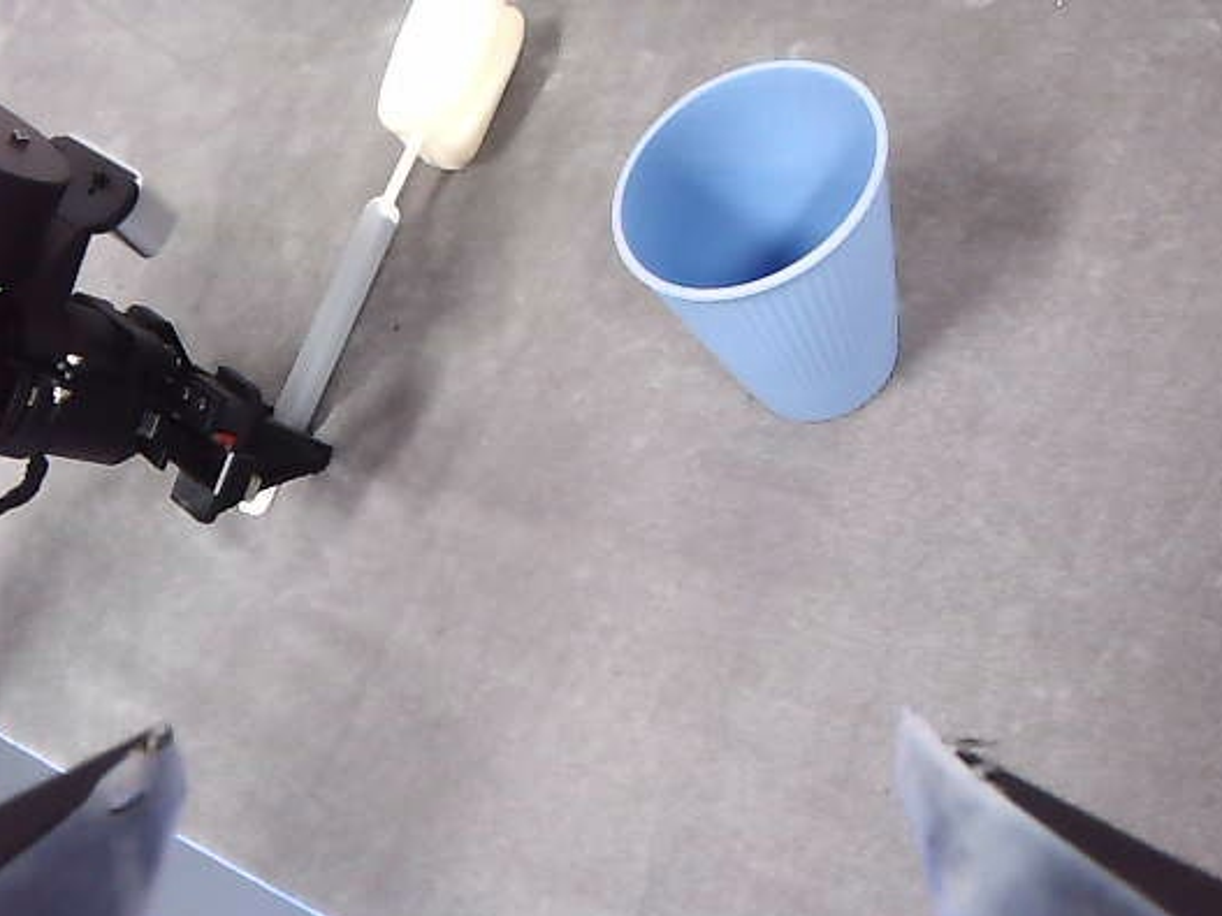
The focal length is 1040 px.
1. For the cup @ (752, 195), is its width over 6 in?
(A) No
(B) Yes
A
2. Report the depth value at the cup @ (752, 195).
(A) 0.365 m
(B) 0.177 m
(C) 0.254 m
A
